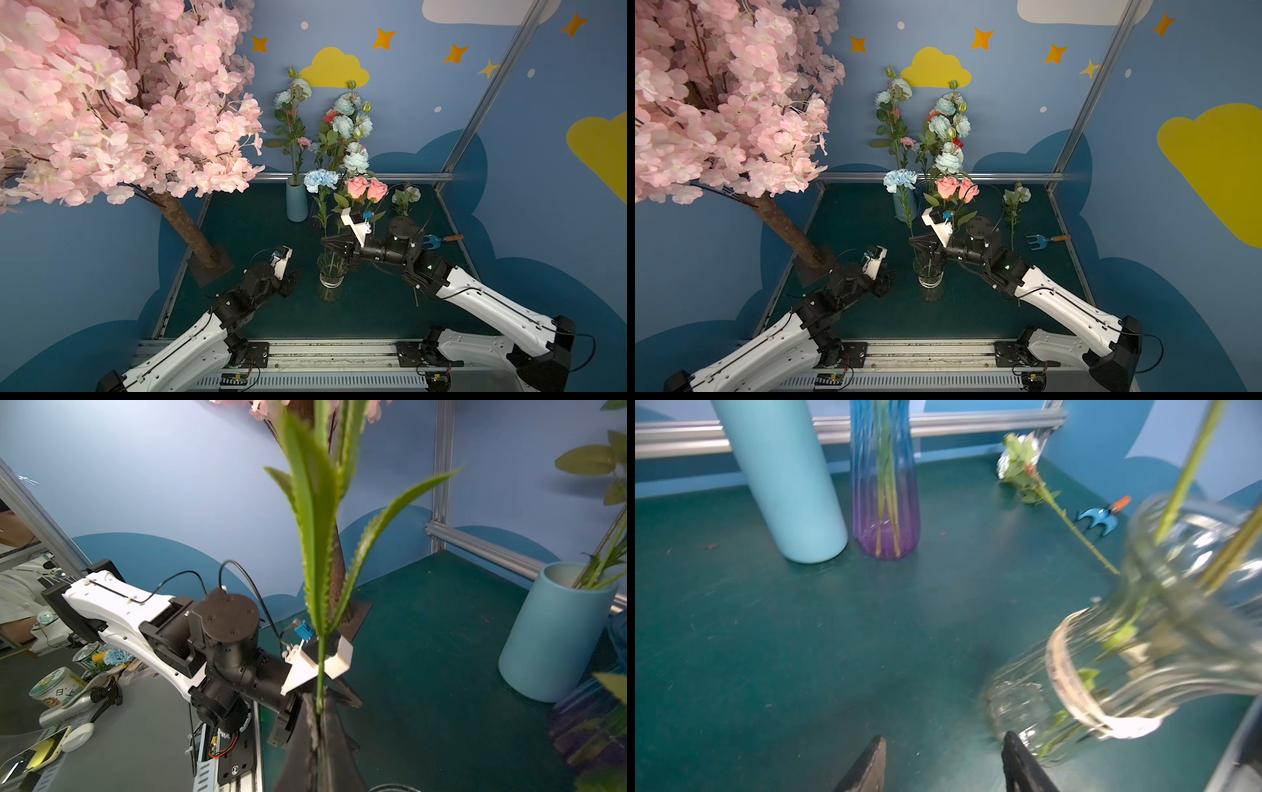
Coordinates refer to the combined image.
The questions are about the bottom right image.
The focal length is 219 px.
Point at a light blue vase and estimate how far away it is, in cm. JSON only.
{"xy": [784, 487], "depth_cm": 23.6}
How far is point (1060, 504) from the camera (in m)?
0.507
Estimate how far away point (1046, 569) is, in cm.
37.9
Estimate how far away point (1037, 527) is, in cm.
44.2
